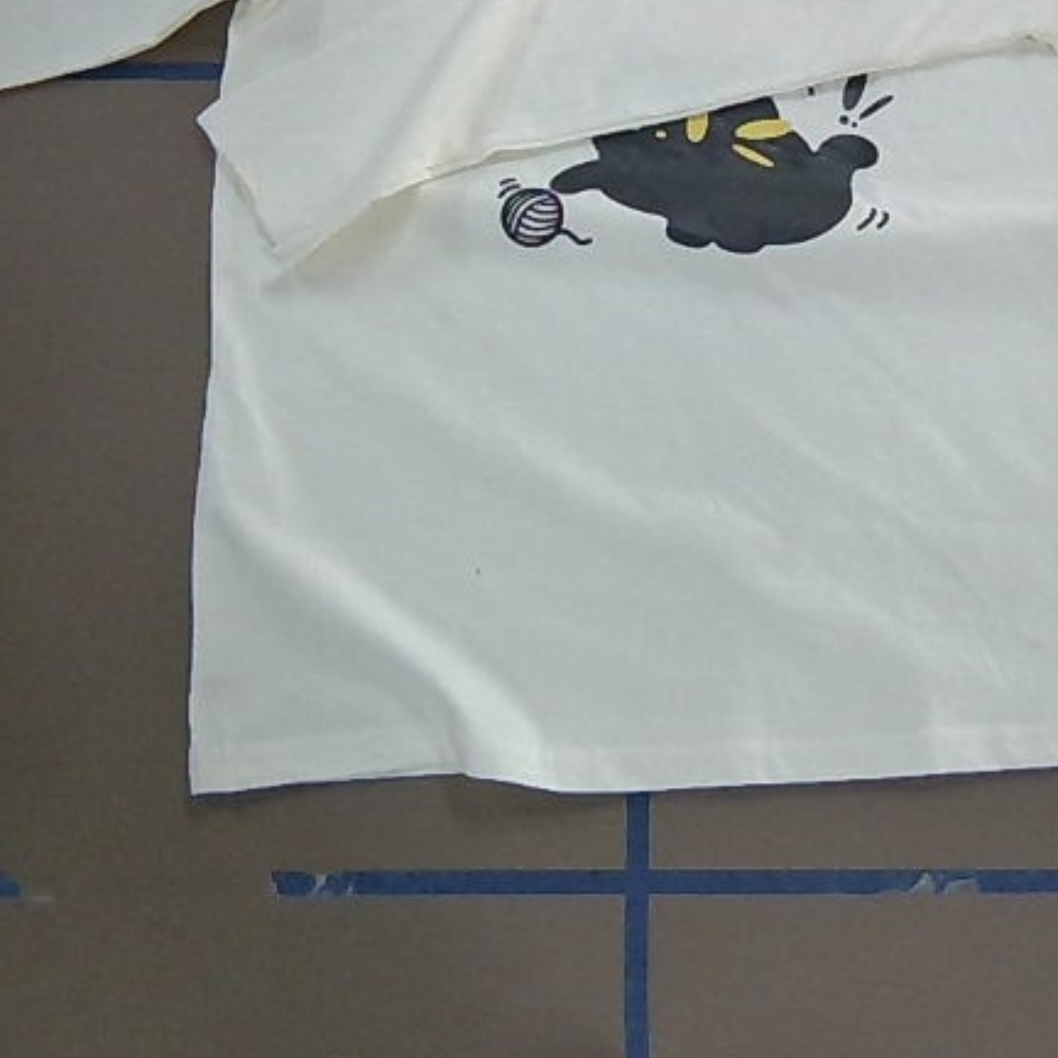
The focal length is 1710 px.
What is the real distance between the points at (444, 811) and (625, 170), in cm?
32.1
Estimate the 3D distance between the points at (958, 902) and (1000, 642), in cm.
11.6
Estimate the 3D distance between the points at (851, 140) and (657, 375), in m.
0.163
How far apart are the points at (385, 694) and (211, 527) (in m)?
0.116
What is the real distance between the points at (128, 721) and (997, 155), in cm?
50.5
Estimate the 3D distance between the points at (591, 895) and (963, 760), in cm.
17.6
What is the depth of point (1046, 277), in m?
0.852
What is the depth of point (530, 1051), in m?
0.734
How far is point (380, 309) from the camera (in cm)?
85.0
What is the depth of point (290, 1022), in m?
0.735
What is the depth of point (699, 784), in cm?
76.9
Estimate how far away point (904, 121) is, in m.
0.889
